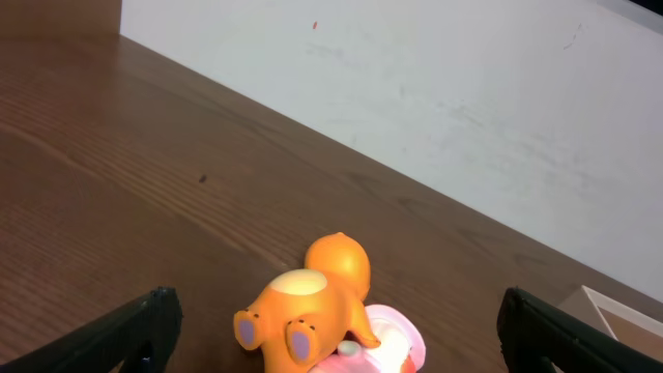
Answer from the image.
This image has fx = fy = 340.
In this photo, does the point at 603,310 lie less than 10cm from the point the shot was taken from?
no
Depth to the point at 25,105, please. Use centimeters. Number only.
38
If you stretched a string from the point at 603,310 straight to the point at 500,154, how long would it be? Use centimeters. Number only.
30
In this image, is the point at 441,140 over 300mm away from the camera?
yes
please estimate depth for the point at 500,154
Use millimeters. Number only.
569
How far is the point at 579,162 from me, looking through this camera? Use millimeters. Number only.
544
